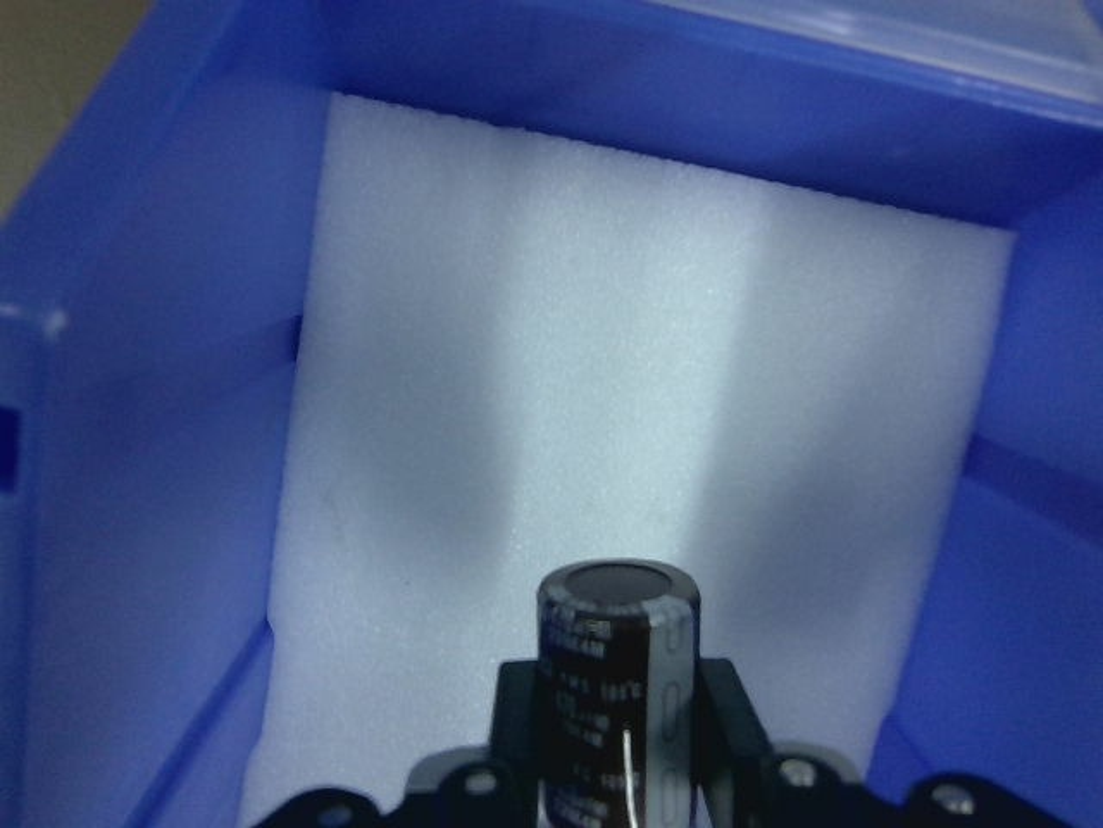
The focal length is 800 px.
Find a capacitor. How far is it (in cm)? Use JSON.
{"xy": [617, 620], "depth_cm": 14.0}
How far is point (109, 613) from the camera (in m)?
0.134
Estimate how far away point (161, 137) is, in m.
0.140
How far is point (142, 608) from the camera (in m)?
0.149
